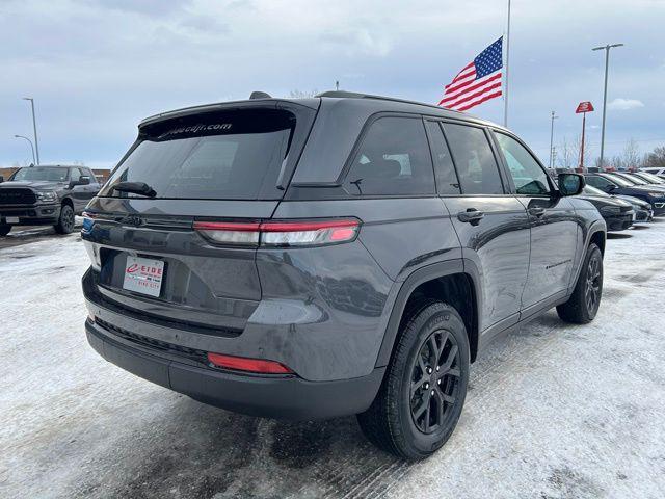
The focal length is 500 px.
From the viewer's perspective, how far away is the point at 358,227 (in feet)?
6.96

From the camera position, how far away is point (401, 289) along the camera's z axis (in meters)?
2.27

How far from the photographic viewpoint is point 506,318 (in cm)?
333

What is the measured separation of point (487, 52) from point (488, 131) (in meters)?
12.3

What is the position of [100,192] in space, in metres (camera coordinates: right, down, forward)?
(-1.31, -0.32, 2.83)

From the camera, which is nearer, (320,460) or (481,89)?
(320,460)

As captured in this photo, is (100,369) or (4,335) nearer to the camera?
(100,369)

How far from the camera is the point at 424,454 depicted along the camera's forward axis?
2.53m

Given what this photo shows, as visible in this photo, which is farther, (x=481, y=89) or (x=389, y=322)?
(x=481, y=89)

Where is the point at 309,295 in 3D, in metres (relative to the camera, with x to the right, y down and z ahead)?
(-0.09, 0.18, 1.96)

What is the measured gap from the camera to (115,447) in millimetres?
2688

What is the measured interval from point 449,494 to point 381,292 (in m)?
0.99

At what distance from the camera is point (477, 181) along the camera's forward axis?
311 cm

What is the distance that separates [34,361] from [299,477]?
2641 millimetres

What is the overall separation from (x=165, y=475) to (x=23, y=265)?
275 inches

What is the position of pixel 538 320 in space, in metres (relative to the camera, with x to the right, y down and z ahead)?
(2.05, 0.71, 4.98)

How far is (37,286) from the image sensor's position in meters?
6.44

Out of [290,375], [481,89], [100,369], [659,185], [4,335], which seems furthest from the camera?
[659,185]

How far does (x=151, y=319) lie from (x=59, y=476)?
921 millimetres

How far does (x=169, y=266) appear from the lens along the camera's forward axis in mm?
2227

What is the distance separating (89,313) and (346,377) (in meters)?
1.64

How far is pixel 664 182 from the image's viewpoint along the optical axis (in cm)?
1961

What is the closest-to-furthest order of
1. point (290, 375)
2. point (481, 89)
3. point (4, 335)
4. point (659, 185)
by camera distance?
point (290, 375), point (4, 335), point (481, 89), point (659, 185)
